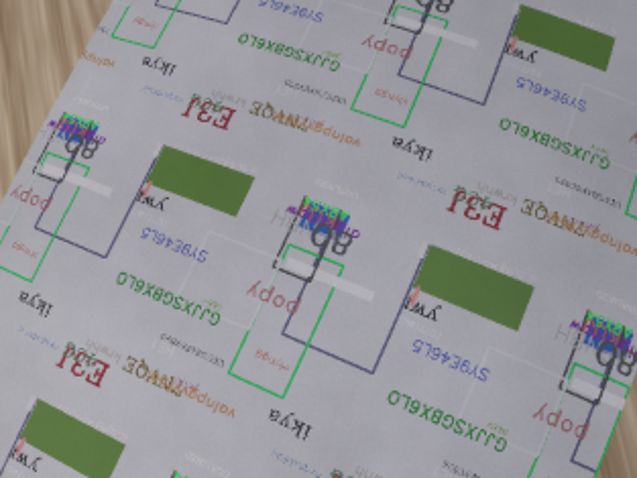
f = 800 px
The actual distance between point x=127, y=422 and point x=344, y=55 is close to 5.4 inches.
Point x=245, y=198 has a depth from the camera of 9.8 inches.
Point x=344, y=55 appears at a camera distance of 10.3 inches.
